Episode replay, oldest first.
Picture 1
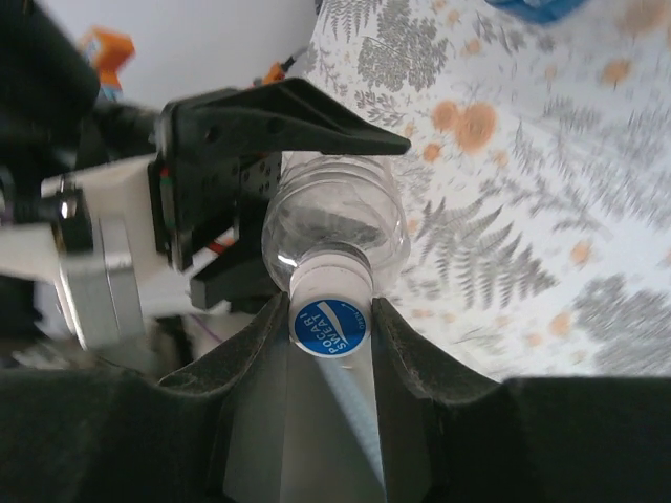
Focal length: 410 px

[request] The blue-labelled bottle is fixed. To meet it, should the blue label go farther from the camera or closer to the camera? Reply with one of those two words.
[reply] Farther.
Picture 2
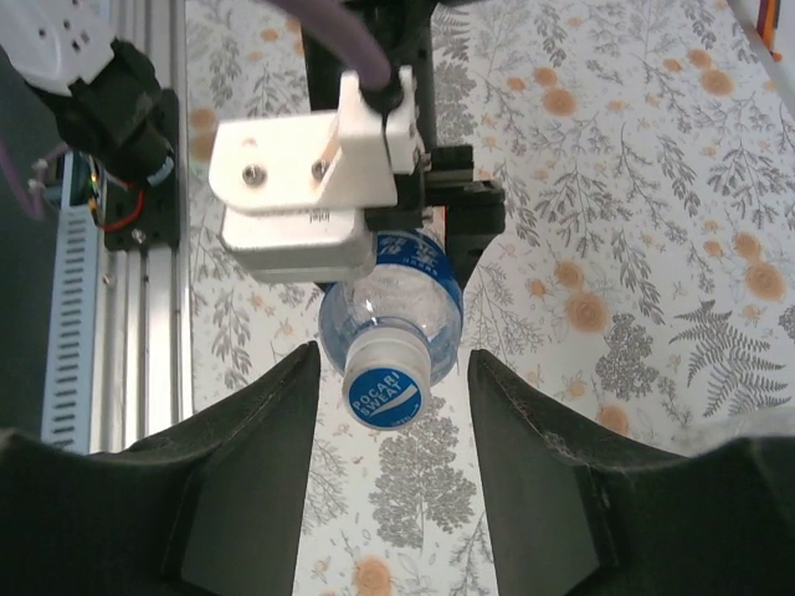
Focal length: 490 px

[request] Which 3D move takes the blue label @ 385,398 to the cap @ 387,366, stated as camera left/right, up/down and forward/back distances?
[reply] Right by 0.0 in, then up by 0.4 in, then back by 0.1 in.
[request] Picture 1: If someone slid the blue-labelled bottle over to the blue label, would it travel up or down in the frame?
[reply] Down.
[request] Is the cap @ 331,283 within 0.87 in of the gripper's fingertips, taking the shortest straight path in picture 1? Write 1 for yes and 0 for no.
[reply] 1
